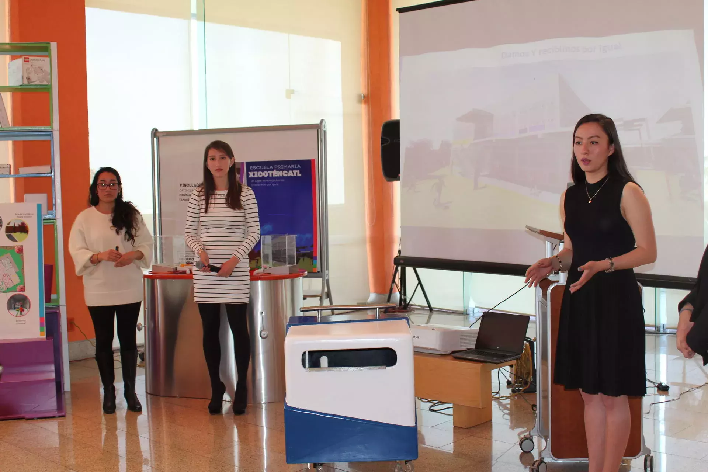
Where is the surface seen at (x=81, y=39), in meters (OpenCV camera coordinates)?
(-2.15, -1.55, 5.36)

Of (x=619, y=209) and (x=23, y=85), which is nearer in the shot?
(x=619, y=209)

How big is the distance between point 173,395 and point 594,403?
2.70 meters

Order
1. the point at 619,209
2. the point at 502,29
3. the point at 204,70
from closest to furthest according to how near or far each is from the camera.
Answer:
1. the point at 619,209
2. the point at 502,29
3. the point at 204,70

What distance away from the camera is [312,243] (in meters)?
4.86

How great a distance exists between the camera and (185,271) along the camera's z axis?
4266mm

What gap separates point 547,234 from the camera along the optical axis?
2779 millimetres

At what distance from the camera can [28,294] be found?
3.95m

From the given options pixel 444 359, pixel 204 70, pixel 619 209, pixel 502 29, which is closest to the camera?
pixel 619 209

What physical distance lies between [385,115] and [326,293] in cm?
274

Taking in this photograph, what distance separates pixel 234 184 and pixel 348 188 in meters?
4.04

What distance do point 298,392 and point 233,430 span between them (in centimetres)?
134

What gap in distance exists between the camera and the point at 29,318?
3.94 meters

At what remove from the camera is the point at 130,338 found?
391cm

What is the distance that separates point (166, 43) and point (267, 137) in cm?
214

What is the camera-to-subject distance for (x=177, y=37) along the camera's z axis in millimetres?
6516

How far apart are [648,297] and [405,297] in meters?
2.54

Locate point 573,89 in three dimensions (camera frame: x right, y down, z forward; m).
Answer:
(1.24, -0.83, 3.83)

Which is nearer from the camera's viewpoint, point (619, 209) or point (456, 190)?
point (619, 209)

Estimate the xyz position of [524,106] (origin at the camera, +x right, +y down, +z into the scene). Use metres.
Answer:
(1.01, -0.77, 4.04)

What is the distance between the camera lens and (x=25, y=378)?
386 centimetres

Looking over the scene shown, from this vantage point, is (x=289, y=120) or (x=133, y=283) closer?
(x=133, y=283)

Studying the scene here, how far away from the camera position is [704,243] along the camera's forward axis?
3455mm
